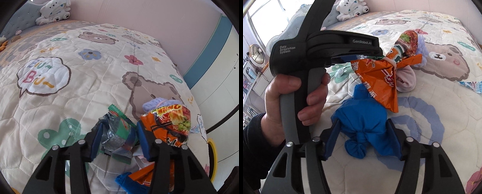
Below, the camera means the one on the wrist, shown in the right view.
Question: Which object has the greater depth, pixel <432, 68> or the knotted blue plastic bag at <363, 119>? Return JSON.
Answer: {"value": "pixel <432, 68>"}

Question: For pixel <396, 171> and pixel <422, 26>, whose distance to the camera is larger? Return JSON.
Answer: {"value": "pixel <422, 26>"}

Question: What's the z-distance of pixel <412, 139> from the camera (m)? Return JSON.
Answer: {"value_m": 0.070}

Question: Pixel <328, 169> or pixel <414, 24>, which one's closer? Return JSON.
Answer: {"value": "pixel <328, 169>"}

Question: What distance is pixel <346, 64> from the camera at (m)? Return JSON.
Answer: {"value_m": 0.254}

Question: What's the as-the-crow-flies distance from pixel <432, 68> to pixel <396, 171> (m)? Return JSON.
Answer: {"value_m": 0.194}

